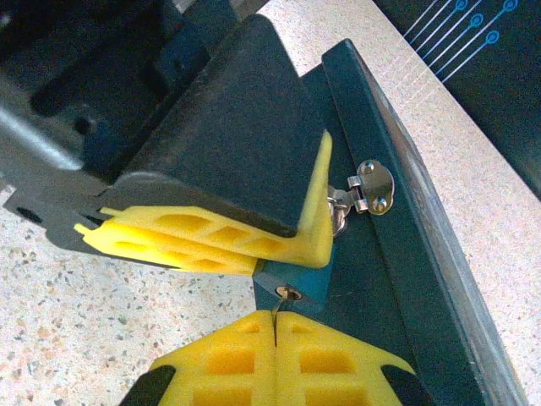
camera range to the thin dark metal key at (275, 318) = 8.6 cm.
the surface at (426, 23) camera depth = 55.8 cm.
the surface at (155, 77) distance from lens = 6.3 cm.
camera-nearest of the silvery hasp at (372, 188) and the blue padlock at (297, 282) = The blue padlock.
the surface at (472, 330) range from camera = 10.2 cm.
